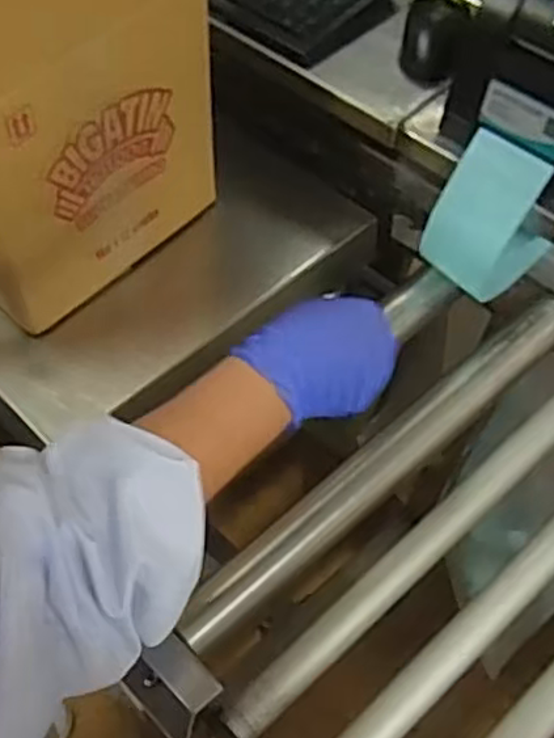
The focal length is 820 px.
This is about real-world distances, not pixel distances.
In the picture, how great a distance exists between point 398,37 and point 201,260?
285 mm

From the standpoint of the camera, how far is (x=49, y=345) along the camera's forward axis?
0.785 meters

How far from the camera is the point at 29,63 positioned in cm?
60.2

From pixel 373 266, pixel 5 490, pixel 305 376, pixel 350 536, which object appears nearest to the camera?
pixel 5 490

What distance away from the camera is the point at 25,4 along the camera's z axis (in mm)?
579

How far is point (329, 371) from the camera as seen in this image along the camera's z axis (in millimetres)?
521

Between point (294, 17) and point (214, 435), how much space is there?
0.514 metres

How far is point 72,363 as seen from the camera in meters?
0.807

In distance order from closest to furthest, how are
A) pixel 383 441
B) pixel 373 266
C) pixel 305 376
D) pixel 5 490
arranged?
pixel 5 490, pixel 305 376, pixel 383 441, pixel 373 266

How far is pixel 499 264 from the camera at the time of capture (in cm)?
78.4

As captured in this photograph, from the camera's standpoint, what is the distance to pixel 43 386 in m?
0.788

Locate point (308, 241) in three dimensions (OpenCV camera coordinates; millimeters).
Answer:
(31, -142, 977)

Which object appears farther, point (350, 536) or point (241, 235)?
point (241, 235)

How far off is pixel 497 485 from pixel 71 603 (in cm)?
41.3

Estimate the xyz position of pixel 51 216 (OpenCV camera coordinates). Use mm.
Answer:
(-193, -129, 692)

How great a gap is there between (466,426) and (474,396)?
30mm

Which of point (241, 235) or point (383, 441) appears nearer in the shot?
point (383, 441)

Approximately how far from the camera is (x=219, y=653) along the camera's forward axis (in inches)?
24.07

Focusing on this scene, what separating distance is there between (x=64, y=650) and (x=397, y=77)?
63.1cm

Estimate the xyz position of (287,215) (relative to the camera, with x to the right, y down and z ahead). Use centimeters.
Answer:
(0.7, -17.2, 97.2)

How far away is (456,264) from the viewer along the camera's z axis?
804 millimetres

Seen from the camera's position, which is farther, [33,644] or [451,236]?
[451,236]

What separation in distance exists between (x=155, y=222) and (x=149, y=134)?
0.094 metres
